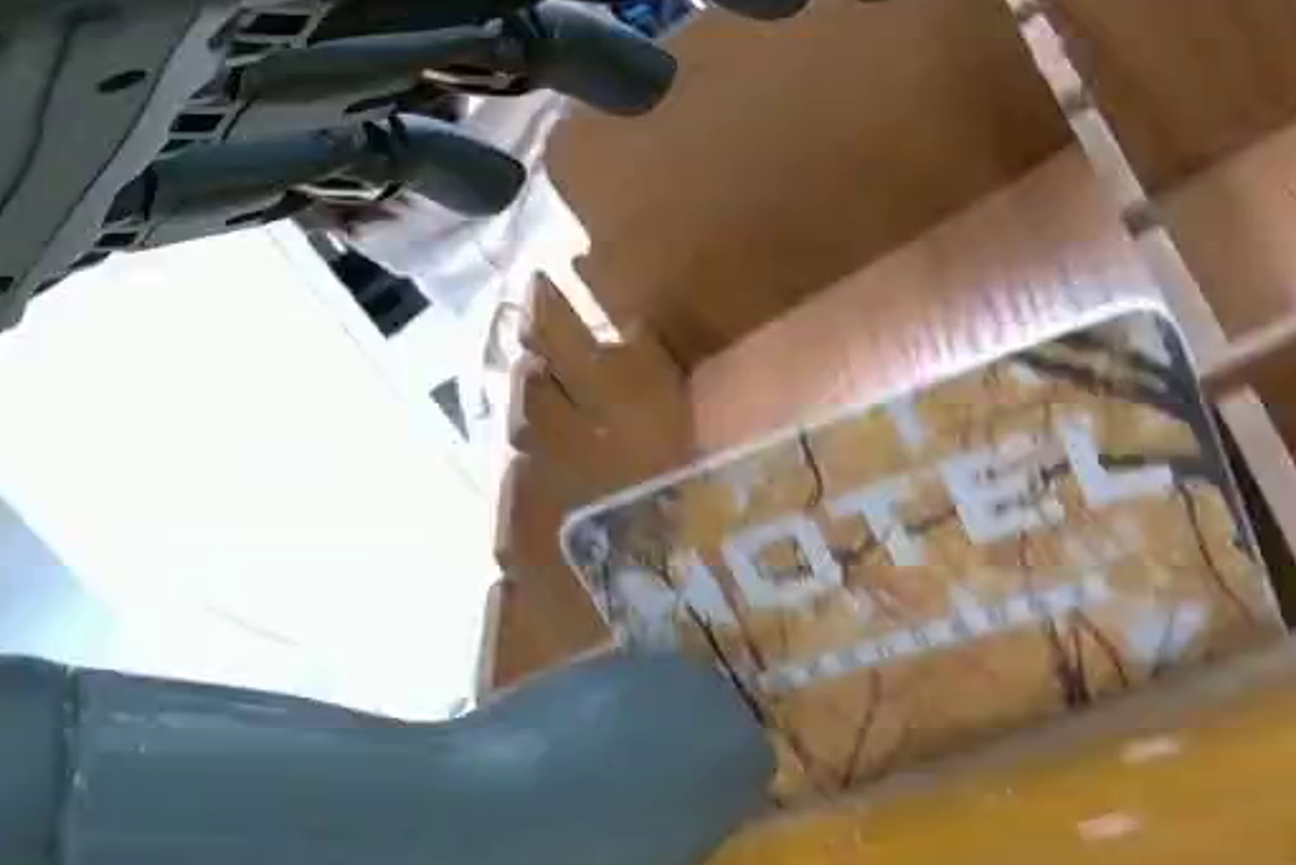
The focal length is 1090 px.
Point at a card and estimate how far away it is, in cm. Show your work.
Pixel: (939, 549)
Opposite edges: (713, 648), (1226, 456)
Apparent size = sqrt((1226 - 713)^2 + (648 - 456)^2) = 548 px
Actual size: about 4.6 cm
Depth = focal length * actual size / apparent size = 1090 * 4.6 / 548 = 9.1 cm
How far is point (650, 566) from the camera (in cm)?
9.9
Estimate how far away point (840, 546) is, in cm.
9.3
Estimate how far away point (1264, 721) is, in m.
0.085
